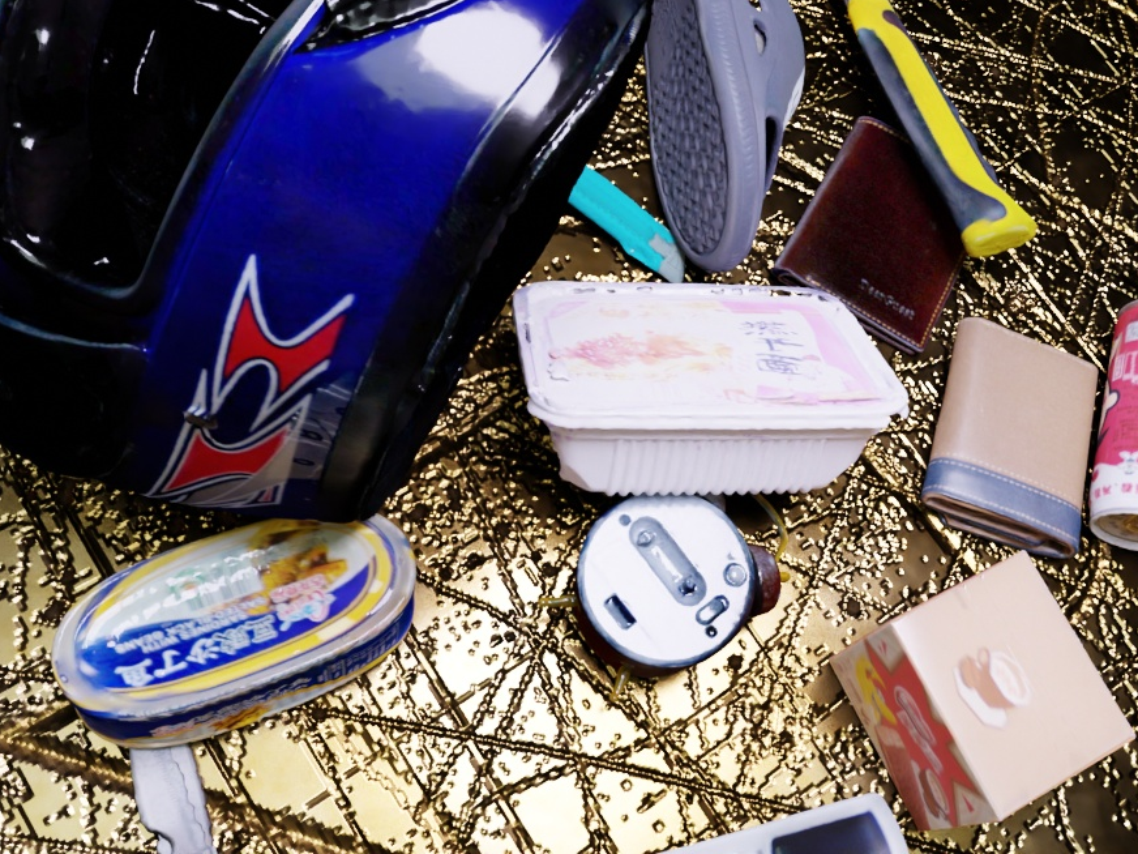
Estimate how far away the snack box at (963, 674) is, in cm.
55.3
